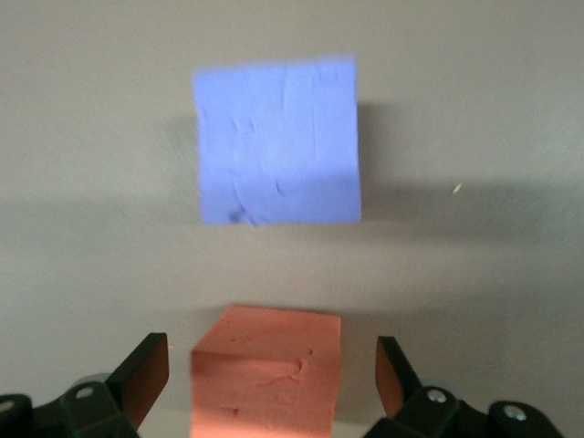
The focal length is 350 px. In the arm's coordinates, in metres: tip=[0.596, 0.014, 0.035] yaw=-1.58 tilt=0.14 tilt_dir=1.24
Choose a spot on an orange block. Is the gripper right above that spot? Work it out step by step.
Orange block: at (266, 374)
Where the gripper would land: (272, 356)
Offset right in the image ≈ 0.003 m
Offset up in the image ≈ 0.003 m
Image right, in the arm's axes = (cos(yaw), sin(yaw)) = (cos(-1.58), sin(-1.58)) = (-0.009, -1.000)
Image up, in the arm's axes = (-sin(yaw), cos(yaw)) = (1.000, -0.009)
Move = offset right × image right + offset up × image up = 0.003 × (-0.009, -1.000) + 0.003 × (1.000, -0.009) = (0.003, -0.003) m
Target = tip + move = (0.596, 0.014) + (0.003, -0.003) = (0.599, 0.011) m
Distance to move = √(0.003² + (-0.003)²) = 0.004 m
Lined up (within 0.02 m)? 0.004 < 0.02, so yes
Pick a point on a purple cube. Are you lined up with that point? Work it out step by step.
Purple cube: at (278, 145)
Where the gripper would land: (272, 356)
Offset right in the image ≈ 0.010 m
Offset up in the image ≈ 0.092 m
Image right, in the arm's axes = (cos(yaw), sin(yaw)) = (cos(-1.58), sin(-1.58)) = (-0.009, -1.000)
Image up, in the arm's axes = (-sin(yaw), cos(yaw)) = (1.000, -0.009)
Move = offset right × image right + offset up × image up = 0.010 × (-0.009, -1.000) + 0.092 × (1.000, -0.009) = (0.092, -0.011) m
Target = tip + move = (0.596, 0.014) + (0.092, -0.011) = (0.688, 0.003) m
Distance to move = √(0.092² + (-0.011)²) = 0.093 m
Lined up (within 0.02 m)? 0.093 ≥ 0.02, so no
